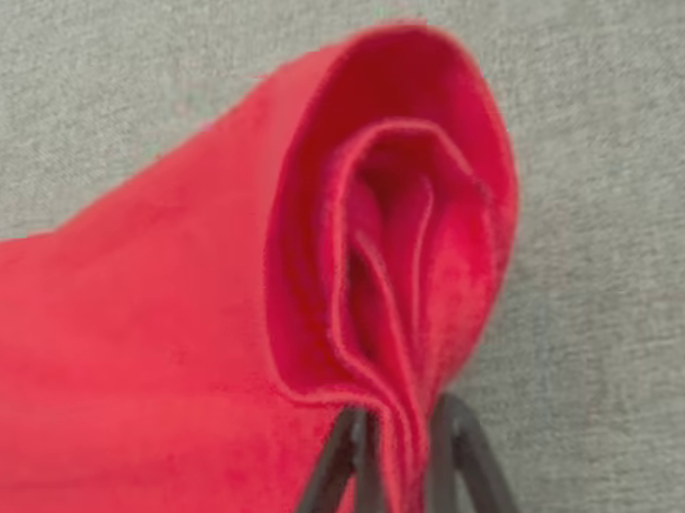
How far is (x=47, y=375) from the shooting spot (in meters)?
0.152

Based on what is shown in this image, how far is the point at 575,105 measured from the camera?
156 millimetres

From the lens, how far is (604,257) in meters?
0.141

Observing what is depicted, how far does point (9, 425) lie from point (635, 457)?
0.109 meters

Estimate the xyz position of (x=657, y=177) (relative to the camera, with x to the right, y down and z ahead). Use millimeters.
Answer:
(55, -14, 143)

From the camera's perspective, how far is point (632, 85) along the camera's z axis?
0.503ft

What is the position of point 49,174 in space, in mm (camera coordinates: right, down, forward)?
(-71, -20, 205)

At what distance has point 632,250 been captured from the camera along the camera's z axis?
0.139 m

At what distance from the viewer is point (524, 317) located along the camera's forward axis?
14.1cm

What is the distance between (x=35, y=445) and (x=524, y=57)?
11.8 cm

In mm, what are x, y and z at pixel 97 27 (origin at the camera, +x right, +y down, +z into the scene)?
(-64, -59, 224)

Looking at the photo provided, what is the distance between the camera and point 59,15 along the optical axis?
0.767 feet

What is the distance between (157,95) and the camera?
0.202 m

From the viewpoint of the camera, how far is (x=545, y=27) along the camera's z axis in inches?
6.55

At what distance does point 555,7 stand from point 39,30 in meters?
0.142
